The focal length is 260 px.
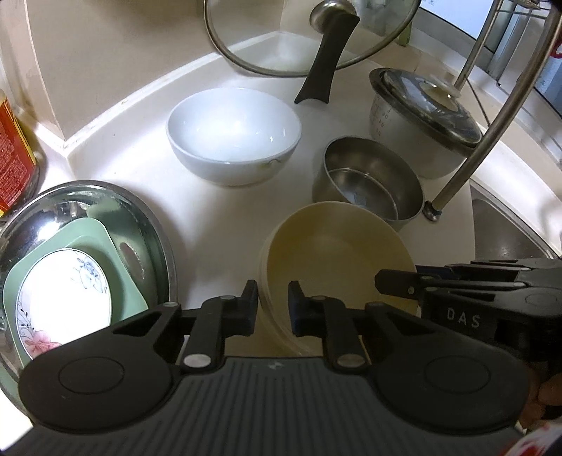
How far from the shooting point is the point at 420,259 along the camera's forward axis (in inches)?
9.88

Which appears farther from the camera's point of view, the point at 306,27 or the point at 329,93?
the point at 306,27

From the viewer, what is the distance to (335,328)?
0.254 feet

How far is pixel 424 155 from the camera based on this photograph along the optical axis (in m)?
0.29

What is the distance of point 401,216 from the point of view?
264 mm

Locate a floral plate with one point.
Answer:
(63,295)

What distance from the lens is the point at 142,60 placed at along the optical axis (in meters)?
0.22

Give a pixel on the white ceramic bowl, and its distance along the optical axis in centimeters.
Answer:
(234,135), 27.4 centimeters

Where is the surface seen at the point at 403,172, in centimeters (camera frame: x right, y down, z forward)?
(14.5, -5.6, 26.6)

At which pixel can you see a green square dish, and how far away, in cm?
[102, 239], 19.1 cm

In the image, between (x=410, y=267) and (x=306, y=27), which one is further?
(x=306, y=27)

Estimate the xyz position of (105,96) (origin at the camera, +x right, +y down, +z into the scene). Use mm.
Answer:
(-176, -131, 208)

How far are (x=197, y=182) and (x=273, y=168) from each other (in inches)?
3.38

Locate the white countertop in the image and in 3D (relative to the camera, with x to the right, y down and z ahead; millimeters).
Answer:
(218, 218), at (-52, -4, 239)

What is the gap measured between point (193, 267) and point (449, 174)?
397 millimetres

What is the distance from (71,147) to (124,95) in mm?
86

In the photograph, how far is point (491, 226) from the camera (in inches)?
15.75

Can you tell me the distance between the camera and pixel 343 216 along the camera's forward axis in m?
0.20

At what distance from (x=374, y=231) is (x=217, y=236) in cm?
13.3

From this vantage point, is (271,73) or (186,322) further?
(271,73)

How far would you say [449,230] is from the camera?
11.19 inches
